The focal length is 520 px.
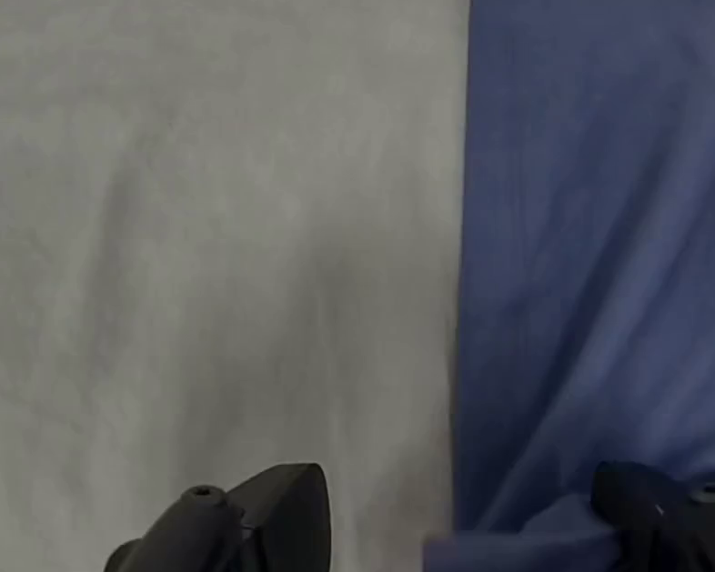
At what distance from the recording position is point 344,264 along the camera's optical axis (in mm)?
152

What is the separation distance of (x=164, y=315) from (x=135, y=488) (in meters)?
0.050

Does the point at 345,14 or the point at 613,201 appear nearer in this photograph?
the point at 613,201

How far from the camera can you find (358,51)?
20.0cm

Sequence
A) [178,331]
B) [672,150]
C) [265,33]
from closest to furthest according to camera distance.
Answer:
1. [178,331]
2. [672,150]
3. [265,33]

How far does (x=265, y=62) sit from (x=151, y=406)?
14.0 centimetres

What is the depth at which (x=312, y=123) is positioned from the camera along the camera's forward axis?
0.593 feet

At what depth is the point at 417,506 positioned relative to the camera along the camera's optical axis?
0.404 feet

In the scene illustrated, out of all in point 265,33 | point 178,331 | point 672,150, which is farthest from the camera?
point 265,33

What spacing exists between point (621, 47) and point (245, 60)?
0.171 meters

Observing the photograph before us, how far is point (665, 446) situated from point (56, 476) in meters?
0.175

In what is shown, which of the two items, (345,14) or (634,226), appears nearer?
(634,226)

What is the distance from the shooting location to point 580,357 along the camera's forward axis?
136 mm

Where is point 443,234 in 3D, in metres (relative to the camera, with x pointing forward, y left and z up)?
(0.156, -0.026, 0.016)

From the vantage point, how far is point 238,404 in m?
0.134

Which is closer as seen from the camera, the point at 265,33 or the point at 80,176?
the point at 80,176

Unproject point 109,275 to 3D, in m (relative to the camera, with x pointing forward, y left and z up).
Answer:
(0.155, 0.079, 0.002)

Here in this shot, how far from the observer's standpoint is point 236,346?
0.465 feet

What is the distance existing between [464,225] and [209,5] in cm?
17.3

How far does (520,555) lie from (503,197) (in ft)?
0.374

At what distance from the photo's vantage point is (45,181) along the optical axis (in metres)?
0.175

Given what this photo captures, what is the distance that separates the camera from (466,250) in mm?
153

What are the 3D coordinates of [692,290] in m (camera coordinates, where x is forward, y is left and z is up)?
(0.144, -0.108, -0.003)
